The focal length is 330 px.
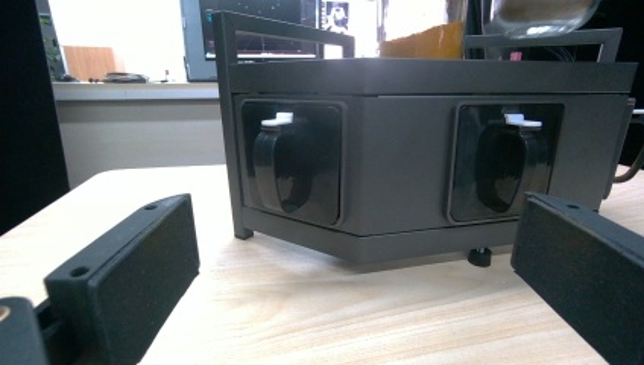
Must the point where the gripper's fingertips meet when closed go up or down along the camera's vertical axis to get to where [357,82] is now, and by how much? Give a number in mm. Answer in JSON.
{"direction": "up", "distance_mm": 63}

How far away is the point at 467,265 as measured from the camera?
0.242 m

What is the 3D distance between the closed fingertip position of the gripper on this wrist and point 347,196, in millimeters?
92

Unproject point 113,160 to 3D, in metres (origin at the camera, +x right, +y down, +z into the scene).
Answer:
(-0.925, -0.101, 1.456)

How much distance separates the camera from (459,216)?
22.3cm

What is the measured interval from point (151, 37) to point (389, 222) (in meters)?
3.468

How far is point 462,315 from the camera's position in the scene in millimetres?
190

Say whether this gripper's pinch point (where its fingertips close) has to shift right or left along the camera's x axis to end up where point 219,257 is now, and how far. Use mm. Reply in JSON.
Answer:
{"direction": "left", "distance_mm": 86}

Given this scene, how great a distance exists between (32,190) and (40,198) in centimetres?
3.4

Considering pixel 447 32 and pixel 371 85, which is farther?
pixel 447 32

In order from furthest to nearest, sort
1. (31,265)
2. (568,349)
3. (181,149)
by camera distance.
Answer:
(181,149), (31,265), (568,349)

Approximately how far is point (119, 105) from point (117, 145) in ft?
0.567

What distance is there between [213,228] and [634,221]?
16.71 inches

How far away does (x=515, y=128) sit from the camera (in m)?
0.209

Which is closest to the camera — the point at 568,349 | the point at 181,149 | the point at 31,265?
the point at 568,349

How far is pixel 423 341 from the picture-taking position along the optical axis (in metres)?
0.170

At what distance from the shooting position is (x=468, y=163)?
0.213m

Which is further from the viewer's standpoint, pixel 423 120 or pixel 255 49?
pixel 255 49

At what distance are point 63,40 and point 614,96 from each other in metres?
3.854

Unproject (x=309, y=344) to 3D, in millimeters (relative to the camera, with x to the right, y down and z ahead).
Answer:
(-6, 82, 167)

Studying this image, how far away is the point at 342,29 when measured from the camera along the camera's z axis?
72.47 inches

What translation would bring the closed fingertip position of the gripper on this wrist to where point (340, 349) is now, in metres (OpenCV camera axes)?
(0.000, 0.075, 0.051)

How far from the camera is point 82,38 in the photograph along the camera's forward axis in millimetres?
2925

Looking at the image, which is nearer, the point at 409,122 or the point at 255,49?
the point at 409,122

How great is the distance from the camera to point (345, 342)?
0.552ft

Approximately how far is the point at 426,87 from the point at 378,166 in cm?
5.4

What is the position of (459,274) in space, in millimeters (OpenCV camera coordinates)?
(97, 64, 231)
